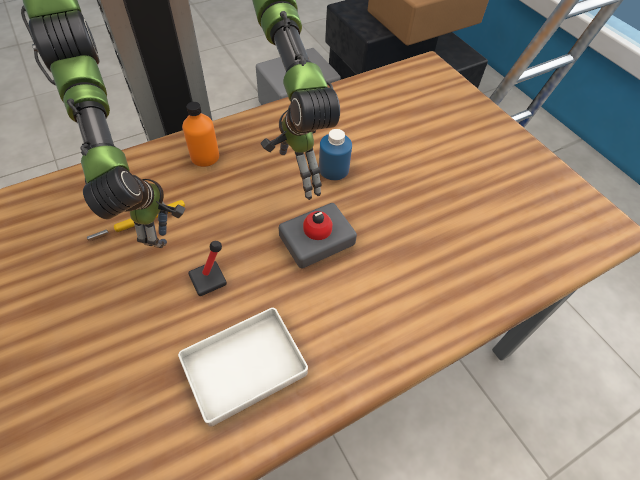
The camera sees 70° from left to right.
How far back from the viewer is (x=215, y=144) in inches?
48.85

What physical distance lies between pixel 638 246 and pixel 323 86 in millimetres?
926

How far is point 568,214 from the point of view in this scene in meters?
1.22

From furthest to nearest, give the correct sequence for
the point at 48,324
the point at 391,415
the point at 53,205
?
the point at 391,415, the point at 53,205, the point at 48,324

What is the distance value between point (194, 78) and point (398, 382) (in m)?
1.22

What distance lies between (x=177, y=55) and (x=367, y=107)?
2.108 feet

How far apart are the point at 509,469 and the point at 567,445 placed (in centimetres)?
25.1

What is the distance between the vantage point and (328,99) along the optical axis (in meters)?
0.81

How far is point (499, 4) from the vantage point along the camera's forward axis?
9.222 ft

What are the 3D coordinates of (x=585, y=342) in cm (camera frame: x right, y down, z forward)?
(112.2, 43.3, 192.7)

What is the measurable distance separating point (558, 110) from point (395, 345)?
93.67 inches

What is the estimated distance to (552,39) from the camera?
2.59 m

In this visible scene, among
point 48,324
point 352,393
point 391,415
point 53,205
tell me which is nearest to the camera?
point 352,393

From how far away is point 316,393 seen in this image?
922mm

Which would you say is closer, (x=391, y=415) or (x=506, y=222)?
(x=506, y=222)

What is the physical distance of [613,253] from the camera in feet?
3.77

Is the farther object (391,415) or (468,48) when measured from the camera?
(468,48)

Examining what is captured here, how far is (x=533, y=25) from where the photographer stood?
266.2cm

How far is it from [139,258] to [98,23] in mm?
2842

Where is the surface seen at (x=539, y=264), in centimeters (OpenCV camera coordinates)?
(54.0, 6.0, 112.3)

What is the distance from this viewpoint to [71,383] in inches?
36.08

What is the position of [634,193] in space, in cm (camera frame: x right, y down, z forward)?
(167.8, -24.8, 243.4)

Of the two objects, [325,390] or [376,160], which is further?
[376,160]
